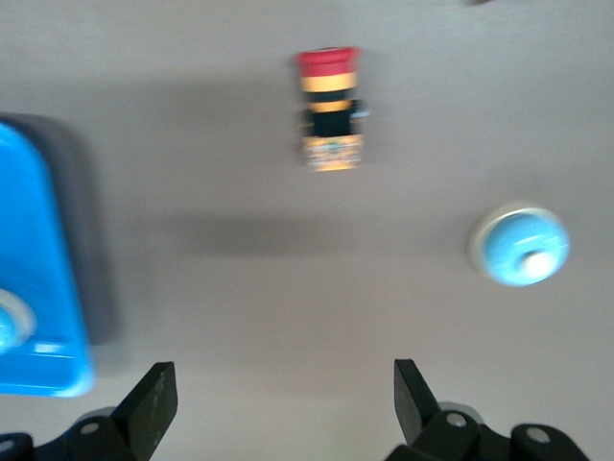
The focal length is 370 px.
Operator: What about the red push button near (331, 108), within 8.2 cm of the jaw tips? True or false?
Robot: False.
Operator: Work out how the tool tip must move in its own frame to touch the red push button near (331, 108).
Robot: Right by 26 mm, up by 130 mm, forward by 91 mm.
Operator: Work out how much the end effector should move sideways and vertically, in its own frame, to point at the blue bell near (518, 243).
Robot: Right by 165 mm, up by 39 mm.
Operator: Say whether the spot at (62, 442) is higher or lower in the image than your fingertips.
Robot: Lower.
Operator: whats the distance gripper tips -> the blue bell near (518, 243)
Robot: About 203 mm.
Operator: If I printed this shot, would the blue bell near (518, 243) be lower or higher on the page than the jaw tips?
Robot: Higher.
